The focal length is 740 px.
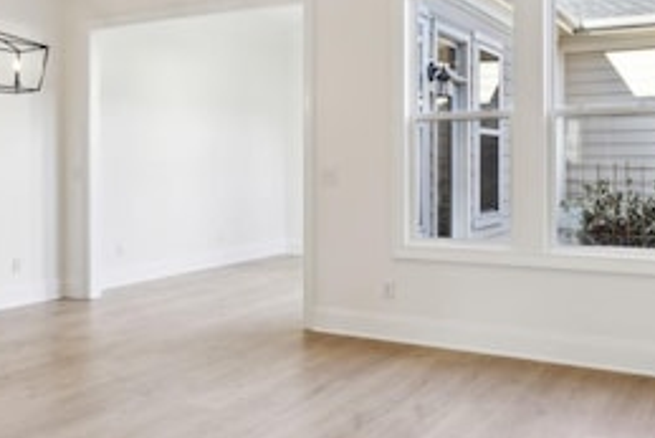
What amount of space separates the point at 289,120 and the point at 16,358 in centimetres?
639

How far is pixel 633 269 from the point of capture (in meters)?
4.33

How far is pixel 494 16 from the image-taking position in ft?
16.5

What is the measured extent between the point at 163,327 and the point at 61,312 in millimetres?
1146

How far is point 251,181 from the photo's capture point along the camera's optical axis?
31.5 ft

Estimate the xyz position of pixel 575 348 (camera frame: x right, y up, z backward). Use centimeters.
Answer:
(150, -77, -452)

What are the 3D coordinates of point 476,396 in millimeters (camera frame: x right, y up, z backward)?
(793, -929, -3992)

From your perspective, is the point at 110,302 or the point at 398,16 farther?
the point at 110,302

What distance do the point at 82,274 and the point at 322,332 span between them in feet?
8.73

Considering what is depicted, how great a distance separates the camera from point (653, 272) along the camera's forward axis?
427cm

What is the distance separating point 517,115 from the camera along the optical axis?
463 centimetres

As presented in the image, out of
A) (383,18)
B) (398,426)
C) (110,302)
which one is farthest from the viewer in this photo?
(110,302)

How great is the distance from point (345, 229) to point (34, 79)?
336 centimetres

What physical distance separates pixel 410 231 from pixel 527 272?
33.2 inches

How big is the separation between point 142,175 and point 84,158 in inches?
43.5

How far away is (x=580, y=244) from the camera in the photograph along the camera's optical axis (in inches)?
183

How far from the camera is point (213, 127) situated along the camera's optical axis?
8893 mm

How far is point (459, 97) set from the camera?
17.8 feet

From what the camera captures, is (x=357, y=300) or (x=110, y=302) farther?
(x=110, y=302)

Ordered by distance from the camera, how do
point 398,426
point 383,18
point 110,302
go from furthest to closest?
point 110,302, point 383,18, point 398,426

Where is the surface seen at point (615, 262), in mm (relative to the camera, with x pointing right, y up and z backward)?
(1703, -244, -4382)

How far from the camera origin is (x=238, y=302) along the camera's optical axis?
6604mm

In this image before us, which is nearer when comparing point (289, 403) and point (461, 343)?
point (289, 403)
